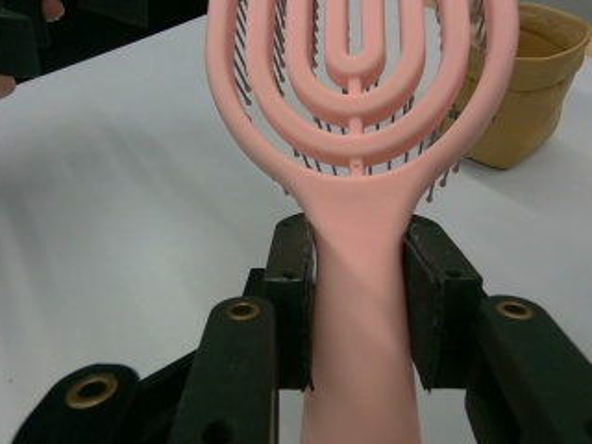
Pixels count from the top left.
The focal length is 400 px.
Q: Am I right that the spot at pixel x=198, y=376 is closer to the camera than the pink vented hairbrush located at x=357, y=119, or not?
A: yes
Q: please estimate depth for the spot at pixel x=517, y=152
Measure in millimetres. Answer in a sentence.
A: Measured from the camera, the spot at pixel x=517, y=152 is 243 millimetres away.
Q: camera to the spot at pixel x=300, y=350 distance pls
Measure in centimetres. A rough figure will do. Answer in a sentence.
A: The range from the camera to the spot at pixel x=300, y=350 is 7 centimetres.
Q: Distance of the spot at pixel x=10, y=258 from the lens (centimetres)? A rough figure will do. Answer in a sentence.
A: The distance between the lens and the spot at pixel x=10, y=258 is 27 centimetres.
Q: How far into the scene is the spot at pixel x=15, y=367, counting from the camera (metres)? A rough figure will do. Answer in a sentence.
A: Relative to the camera, the spot at pixel x=15, y=367 sits at a depth of 0.22 metres.
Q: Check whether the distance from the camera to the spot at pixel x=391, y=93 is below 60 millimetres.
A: no
